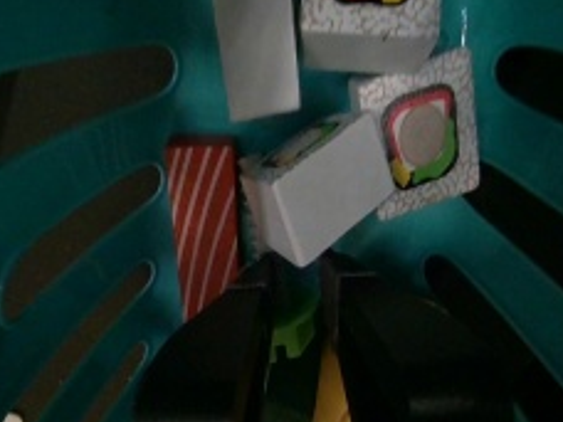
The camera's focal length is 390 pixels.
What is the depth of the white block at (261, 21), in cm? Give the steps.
Physical span ≈ 2.3 cm
Edge pixels: (218, 26), (291, 18)
Apparent span = √((291 − 218)² + (26 − 18)²) = 73 px
Depth = focal length × physical span / apparent span = 390 × 2.3 / 73 = 12.3 cm
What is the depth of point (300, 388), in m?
0.154
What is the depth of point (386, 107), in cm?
13.8
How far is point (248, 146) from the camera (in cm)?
15.5
